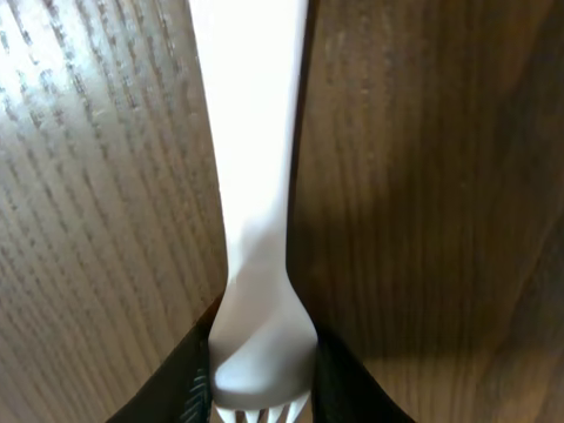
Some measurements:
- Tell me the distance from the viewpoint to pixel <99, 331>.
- 9.1 centimetres
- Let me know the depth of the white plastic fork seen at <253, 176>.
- 7.3 centimetres
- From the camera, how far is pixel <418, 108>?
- 7.2 centimetres
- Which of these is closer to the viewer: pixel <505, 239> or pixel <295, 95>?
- pixel <295, 95>
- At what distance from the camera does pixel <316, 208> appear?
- 8.0 centimetres
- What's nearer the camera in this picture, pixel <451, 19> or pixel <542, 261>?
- pixel <451, 19>
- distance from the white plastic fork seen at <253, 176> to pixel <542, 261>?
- 7.0 centimetres
